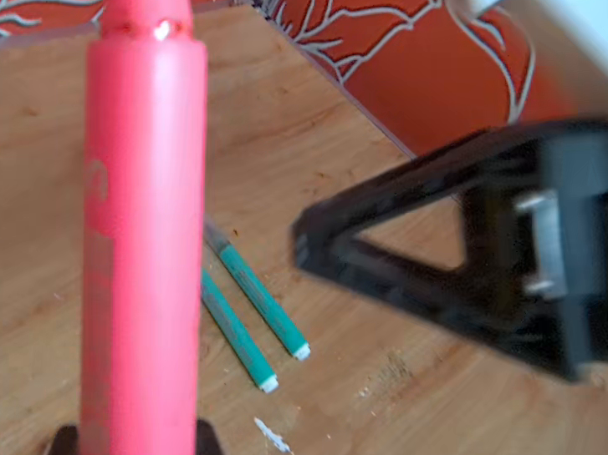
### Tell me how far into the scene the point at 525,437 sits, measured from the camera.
0.552 m

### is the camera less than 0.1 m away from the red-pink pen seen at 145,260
yes

